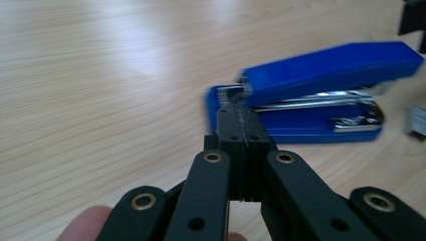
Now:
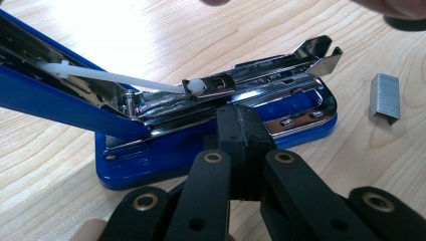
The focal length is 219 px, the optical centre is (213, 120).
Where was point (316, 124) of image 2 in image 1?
[369, 127]
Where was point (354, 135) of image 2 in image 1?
[392, 144]
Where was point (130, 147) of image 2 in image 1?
hidden
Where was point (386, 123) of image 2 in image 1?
[417, 140]
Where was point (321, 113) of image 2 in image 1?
[375, 120]
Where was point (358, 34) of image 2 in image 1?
hidden
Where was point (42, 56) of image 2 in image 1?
moved
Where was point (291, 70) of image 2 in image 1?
[355, 86]
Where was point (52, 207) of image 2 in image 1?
[176, 146]
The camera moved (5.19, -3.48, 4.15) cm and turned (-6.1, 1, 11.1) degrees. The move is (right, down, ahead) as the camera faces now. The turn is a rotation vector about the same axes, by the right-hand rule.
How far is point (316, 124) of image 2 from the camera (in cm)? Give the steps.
Match in image 1: (369, 127)
Lens distortion: small
With the camera's turn undone = (369, 127) rotated by (6.1, -1, -11.1) degrees = (361, 74)
Parallax in y = 74 − 124 = -50 px
Pixels from centre = 74 − 120 = -46 px
Depth = (focal length × move down − pixels from centre × move ahead) ÷ parallax = (219 × (-3.48) − (-46) × 4.15) ÷ (-50) = (-762.12 − (-190.9)) ÷ (-50) = -571.22 ÷ (-50) = 11.4 cm
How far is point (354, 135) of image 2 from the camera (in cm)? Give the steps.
Match in image 1: (392, 144)
Lens distortion: small
With the camera's turn undone = (392, 144) rotated by (6.1, -1, -11.1) degrees = (385, 86)
Parallax in y = 86 − 135 = -49 px
Pixels from centre = 86 − 120 = -34 px
Depth = (focal length × move down − pixels from centre × move ahead) ÷ parallax = (219 × (-3.48) − (-34) × 4.15) ÷ (-49) = (-762.12 − (-141.1)) ÷ (-49) = -621.02 ÷ (-49) = 12.7 cm
